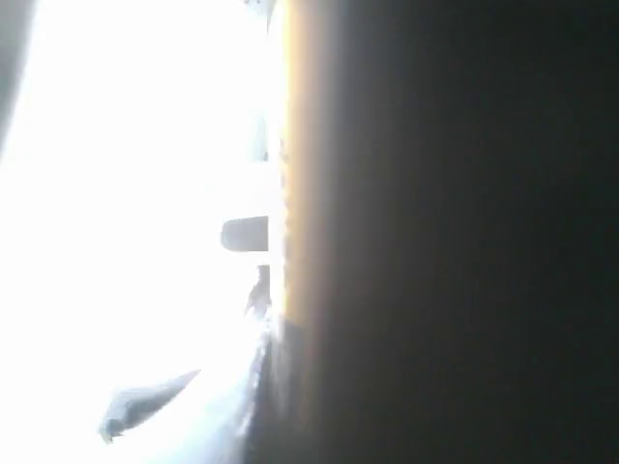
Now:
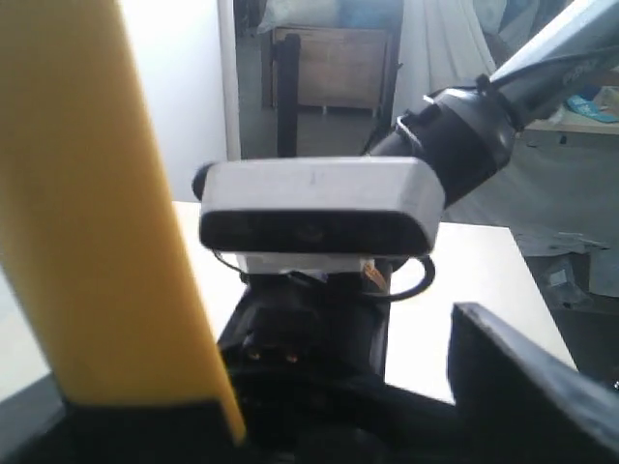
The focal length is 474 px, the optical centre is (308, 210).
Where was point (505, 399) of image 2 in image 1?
on the gripper
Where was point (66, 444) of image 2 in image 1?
on the gripper
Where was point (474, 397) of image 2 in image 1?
on the gripper
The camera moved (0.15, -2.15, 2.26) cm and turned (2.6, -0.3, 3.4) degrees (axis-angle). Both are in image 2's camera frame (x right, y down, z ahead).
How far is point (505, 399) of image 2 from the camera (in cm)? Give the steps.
Same point in image 1: it moves with the camera, so can't triangulate
Estimated depth ~ 9.1 cm
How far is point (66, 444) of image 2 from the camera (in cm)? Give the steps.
Same point in image 1: it moves with the camera, so can't triangulate
Estimated depth ~ 6.8 cm
